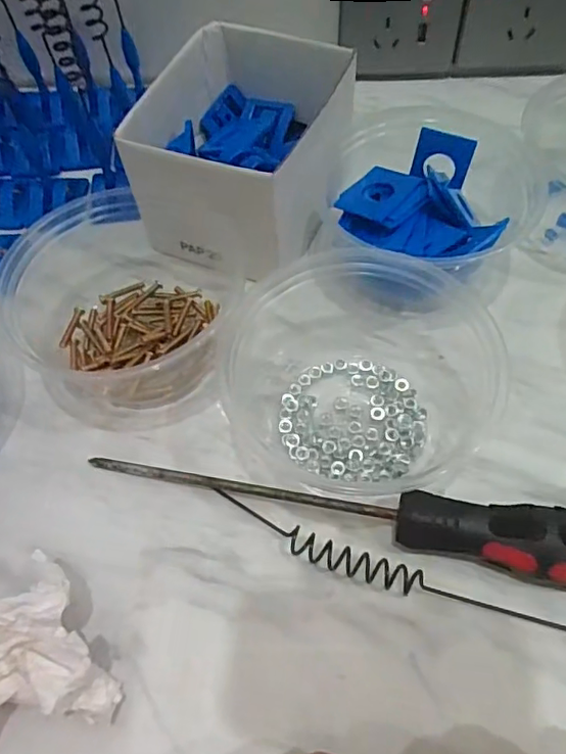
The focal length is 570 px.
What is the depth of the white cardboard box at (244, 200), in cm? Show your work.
Edges: (261, 29), (205, 267)
Actual size: about 14.3 cm
Apparent size = sqrt((261 - 205)^2 + (267 - 29)^2) = 244 px
Distance = focal length * actual size / apparent size = 570 * 14.3 / 244 = 33.4 cm
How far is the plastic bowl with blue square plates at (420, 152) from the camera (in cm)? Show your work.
Edges: (339, 166), (533, 222)
Actual size: about 11.6 cm
Apparent size = sqrt((533 - 339)^2 + (222 - 166)^2) = 202 px
Distance = focal length * actual size / apparent size = 570 * 11.6 / 202 = 32.7 cm
